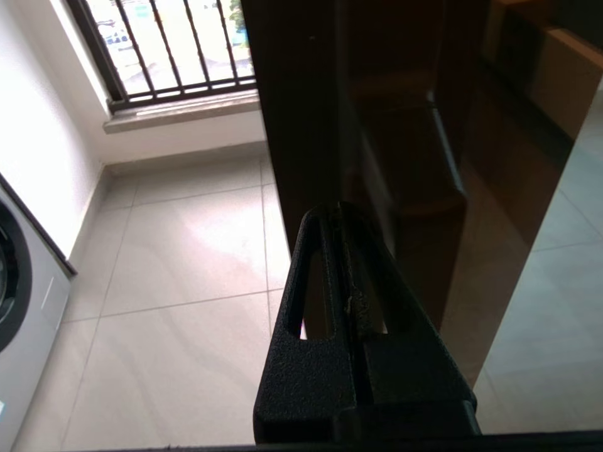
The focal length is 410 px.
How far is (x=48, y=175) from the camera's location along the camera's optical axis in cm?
151.3

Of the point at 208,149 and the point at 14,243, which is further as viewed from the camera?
the point at 208,149

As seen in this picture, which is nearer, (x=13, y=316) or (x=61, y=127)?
(x=13, y=316)

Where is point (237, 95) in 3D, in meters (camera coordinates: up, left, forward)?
(0.590, 0.288, 1.816)

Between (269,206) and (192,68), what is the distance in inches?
30.90

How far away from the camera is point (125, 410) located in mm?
1063

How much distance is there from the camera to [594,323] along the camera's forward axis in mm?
1262

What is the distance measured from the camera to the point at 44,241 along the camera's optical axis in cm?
142.1

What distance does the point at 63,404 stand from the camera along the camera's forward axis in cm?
109.8

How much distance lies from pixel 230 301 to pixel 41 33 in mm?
1247

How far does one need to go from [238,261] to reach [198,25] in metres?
1.025

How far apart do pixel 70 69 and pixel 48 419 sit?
130.0 centimetres

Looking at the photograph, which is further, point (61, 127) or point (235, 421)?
point (61, 127)

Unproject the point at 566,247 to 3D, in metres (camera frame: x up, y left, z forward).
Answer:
(-0.075, -0.931, 1.414)

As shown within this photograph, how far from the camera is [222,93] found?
185.4 centimetres

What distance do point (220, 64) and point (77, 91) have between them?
60.3 centimetres

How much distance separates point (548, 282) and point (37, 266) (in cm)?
170.9

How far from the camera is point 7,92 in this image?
1357mm

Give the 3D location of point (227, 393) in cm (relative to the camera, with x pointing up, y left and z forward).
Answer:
(-44.0, 19.7, 106.3)

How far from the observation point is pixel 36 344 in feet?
4.062

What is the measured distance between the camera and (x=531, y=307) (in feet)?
4.291
